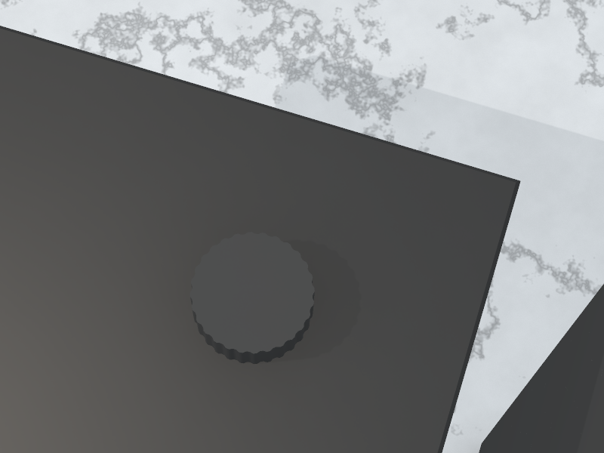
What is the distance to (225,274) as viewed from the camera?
0.798m

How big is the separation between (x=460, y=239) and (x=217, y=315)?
119mm

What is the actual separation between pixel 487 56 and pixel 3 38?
883 millimetres

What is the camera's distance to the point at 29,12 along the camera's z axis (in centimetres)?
168.0

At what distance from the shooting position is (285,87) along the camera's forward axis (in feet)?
5.461

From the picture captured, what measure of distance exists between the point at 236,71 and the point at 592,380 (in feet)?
2.661

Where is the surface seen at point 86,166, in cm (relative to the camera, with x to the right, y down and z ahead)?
(-9.9, -2.8, 83.6)

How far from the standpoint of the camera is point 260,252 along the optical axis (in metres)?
0.801

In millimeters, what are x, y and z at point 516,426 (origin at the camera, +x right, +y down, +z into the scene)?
(150, 141, 1281)

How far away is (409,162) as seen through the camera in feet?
2.751

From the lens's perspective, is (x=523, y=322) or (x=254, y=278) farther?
(x=523, y=322)

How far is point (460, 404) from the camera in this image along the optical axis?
159.1 centimetres

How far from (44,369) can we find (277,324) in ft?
0.353

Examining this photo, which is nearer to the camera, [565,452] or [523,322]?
[565,452]

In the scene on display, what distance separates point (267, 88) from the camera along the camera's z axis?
1.664 m

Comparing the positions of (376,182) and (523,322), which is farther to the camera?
(523,322)

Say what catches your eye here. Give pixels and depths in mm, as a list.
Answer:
- cap [252,297]: 796 mm

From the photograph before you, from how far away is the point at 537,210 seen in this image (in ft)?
5.373
